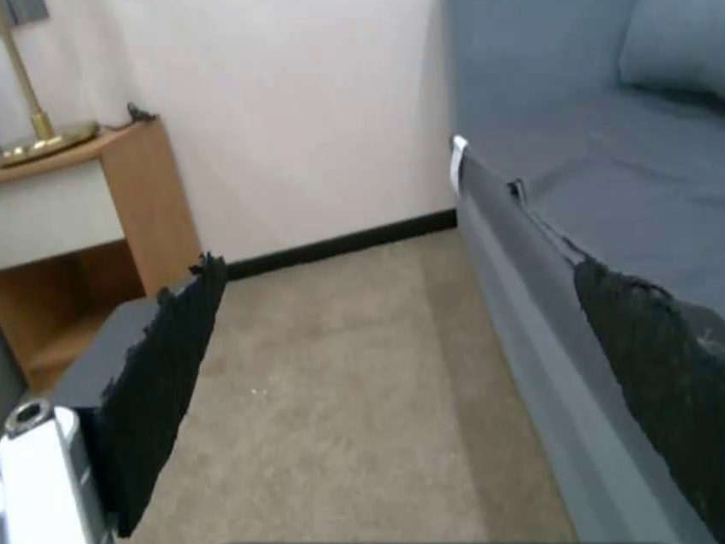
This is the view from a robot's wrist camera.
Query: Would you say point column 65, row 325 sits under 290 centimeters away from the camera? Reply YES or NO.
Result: YES
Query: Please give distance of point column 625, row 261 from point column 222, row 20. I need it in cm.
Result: The distance is about 110.7 centimeters.
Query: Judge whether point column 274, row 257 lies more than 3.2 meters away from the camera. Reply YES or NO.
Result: NO
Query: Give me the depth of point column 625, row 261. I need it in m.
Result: 0.430 meters from the camera.
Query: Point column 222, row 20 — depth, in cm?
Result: Roughly 115.5 centimeters from the viewpoint.
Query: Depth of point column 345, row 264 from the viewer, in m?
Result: Estimated at 1.322 meters.
